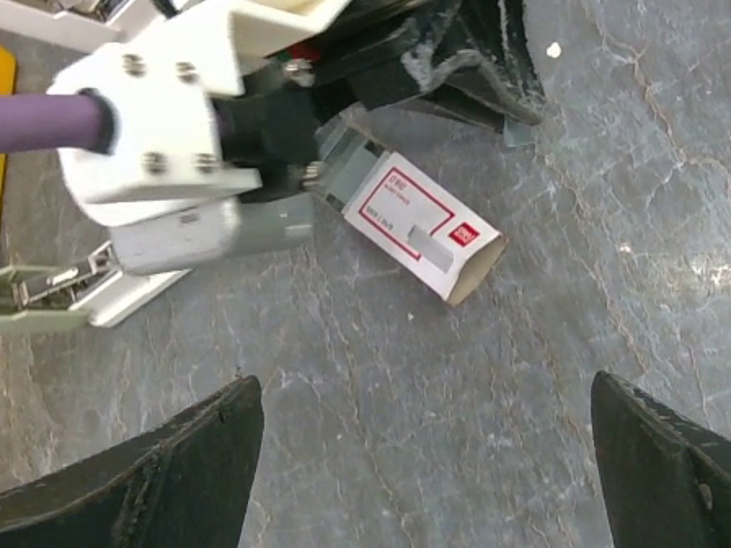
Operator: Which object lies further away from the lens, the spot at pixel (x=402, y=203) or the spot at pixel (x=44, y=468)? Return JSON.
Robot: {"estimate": "spot at pixel (x=44, y=468)"}
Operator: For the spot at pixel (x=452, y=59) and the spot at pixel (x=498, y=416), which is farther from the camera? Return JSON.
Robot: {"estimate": "spot at pixel (x=498, y=416)"}
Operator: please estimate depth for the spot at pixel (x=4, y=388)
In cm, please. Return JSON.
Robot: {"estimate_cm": 38.4}
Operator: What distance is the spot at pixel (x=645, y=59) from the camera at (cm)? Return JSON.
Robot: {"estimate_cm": 26.8}
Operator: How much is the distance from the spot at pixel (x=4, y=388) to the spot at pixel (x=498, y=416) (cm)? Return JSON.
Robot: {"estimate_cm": 28.9}
